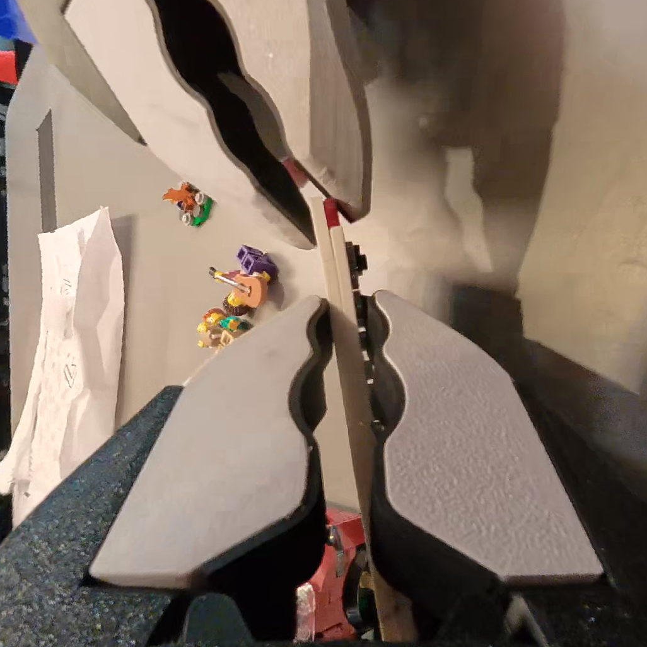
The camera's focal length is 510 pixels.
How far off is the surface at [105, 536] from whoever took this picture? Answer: From where the picture was taken, the surface at [105, 536] is about 6.8 centimetres away.
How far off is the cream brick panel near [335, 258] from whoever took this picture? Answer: From where the picture was taken, the cream brick panel near [335, 258] is about 12.4 centimetres away.
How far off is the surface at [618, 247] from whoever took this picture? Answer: From where the picture was taken, the surface at [618, 247] is about 14.0 centimetres away.
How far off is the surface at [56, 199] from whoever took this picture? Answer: From where the picture was taken, the surface at [56, 199] is about 53.3 centimetres away.
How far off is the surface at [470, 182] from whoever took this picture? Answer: From where the picture was taken, the surface at [470, 182] is about 17.8 centimetres away.
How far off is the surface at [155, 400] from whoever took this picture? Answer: From where the picture was taken, the surface at [155, 400] is about 9.2 centimetres away.
